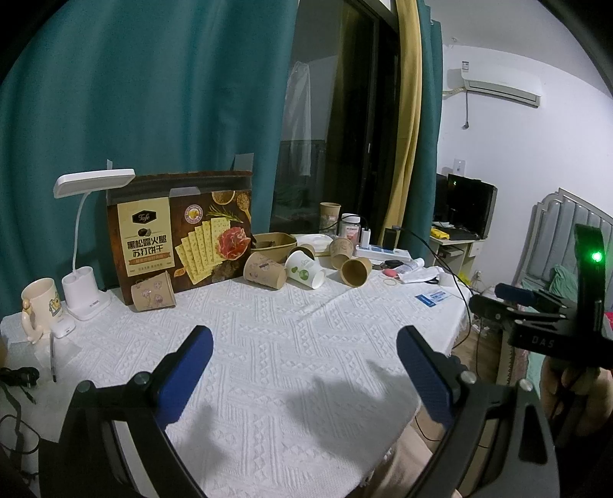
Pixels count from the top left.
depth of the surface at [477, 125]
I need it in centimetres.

148.3

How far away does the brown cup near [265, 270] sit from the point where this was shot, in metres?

0.527

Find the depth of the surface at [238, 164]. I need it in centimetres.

58.4

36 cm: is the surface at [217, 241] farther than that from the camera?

Yes.

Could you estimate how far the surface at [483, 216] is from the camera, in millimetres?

1474

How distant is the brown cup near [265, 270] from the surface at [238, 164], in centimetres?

30.3

